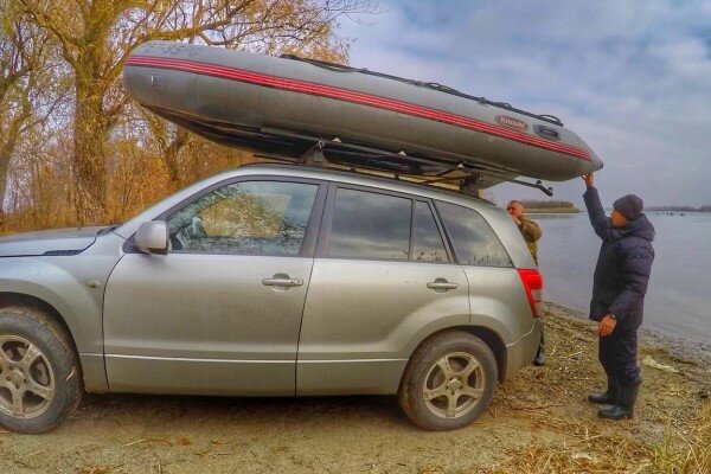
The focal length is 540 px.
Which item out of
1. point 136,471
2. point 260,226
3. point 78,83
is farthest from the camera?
point 78,83

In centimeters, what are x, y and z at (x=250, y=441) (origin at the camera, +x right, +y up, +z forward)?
(-68, -133, 352)

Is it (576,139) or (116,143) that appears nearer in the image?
(576,139)

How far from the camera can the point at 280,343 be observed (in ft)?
11.2

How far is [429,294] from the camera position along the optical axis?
3.67 metres

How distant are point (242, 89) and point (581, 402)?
3.76m

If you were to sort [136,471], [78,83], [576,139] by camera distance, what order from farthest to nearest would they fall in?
[78,83] → [576,139] → [136,471]

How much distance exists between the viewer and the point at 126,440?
3.42 meters

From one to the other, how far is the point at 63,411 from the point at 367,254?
2.16m

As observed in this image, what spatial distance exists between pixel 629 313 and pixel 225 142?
3642 mm

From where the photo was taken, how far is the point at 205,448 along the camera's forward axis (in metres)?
3.39

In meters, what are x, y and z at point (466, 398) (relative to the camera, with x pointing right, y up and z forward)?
(0.80, -1.17, 3.89)

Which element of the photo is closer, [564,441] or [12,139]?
[564,441]

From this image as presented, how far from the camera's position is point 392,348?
142 inches

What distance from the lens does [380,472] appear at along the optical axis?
325 centimetres

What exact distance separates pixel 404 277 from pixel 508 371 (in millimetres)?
1129

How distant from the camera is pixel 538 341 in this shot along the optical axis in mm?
4234

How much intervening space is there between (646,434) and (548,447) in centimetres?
94

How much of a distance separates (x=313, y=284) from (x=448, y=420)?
141cm

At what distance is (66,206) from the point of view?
15.2 m

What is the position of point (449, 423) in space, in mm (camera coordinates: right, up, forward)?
(668, -1324, 3822)

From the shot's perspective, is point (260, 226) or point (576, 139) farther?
point (576, 139)

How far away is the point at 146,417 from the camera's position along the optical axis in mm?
3756
